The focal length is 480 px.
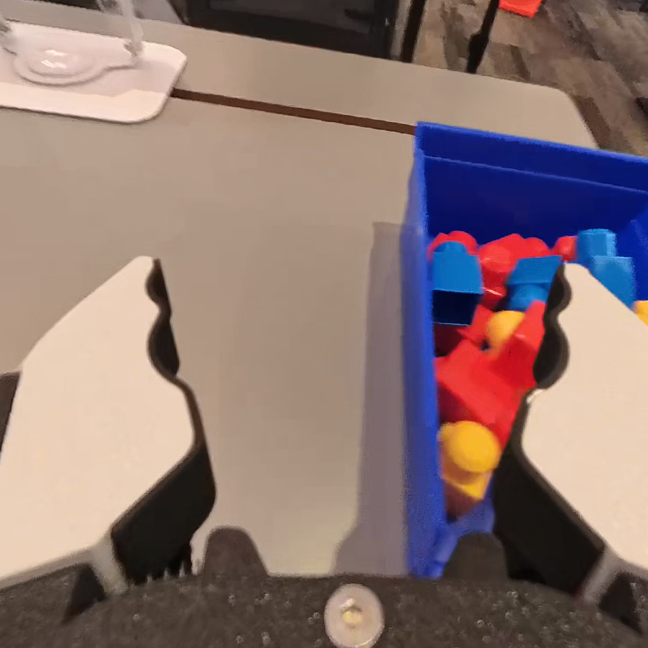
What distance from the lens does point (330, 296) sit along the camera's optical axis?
0.36 metres

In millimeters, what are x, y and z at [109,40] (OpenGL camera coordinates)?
(-244, 335, -545)

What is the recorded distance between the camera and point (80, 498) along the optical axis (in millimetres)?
69

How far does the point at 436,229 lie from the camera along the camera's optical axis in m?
0.40

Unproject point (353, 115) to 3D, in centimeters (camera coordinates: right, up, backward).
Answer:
(3.7, 24.1, -51.8)

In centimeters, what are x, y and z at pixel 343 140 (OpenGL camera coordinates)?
(2.4, 19.9, -48.8)

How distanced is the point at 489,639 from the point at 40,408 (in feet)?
0.24

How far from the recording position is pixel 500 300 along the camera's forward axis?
1.108 ft

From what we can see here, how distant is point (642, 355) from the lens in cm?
8.7

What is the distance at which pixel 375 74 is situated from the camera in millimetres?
580

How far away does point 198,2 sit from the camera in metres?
1.13

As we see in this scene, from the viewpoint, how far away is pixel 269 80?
0.54 m

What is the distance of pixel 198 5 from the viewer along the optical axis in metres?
1.13
